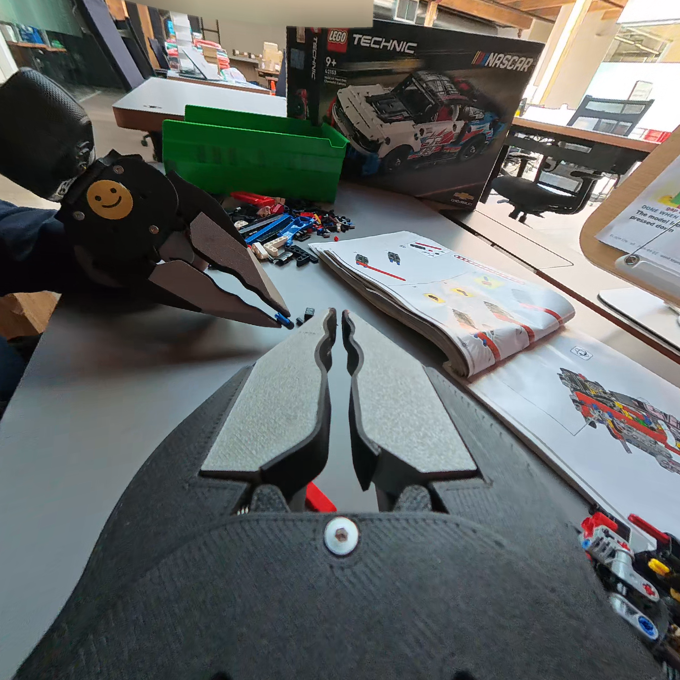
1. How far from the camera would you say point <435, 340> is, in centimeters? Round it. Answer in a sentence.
Point <435, 340> lies at roughly 26 centimeters from the camera.
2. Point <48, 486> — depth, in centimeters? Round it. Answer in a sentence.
Relative to the camera, point <48, 486> sits at a depth of 15 centimeters.
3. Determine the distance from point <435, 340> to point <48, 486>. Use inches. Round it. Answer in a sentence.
Going straight from point <435, 340> to point <48, 486> covers 11 inches.
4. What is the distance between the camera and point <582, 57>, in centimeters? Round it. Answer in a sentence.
Point <582, 57> appears at a camera distance of 465 centimeters.
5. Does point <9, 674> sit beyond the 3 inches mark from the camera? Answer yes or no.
Yes.
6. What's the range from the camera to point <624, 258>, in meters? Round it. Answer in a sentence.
From where the picture was taken, point <624, 258> is about 0.31 meters away.
